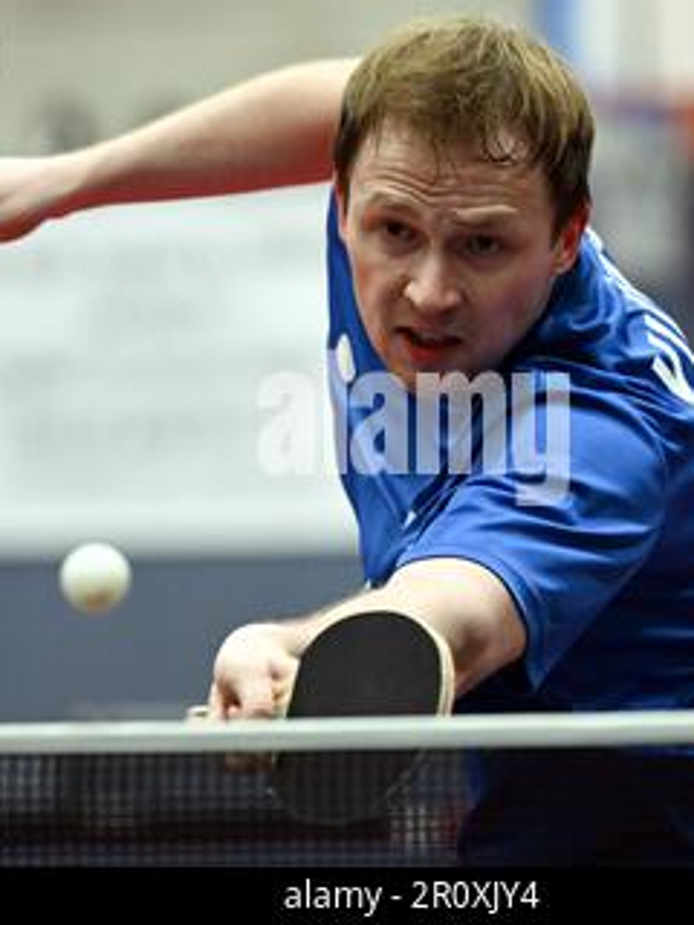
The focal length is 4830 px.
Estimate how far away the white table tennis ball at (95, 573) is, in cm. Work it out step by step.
Edges: (58, 578), (132, 578)
True span: about 8.4 cm
Span in the image = 132 - 58 = 74 px
Distance = focal length * true span / span in the image = 4830 * 8.4 / 74 = 548.3 cm
